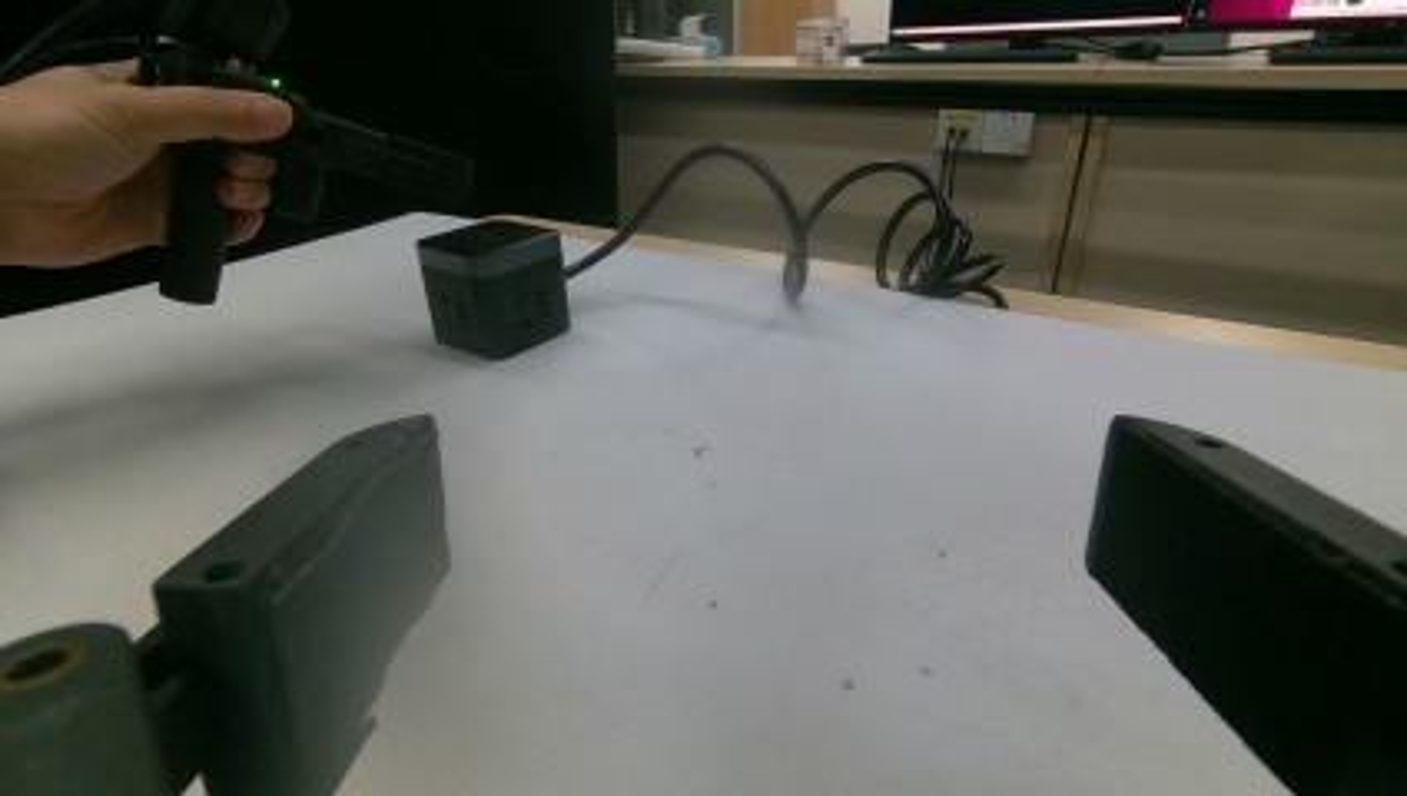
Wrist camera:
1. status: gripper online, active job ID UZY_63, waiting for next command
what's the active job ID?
UZY_63
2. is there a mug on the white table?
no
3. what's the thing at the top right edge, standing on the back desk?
a computer monitor
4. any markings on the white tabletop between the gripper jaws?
small dark specks and faint scratches
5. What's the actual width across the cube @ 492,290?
2.8in
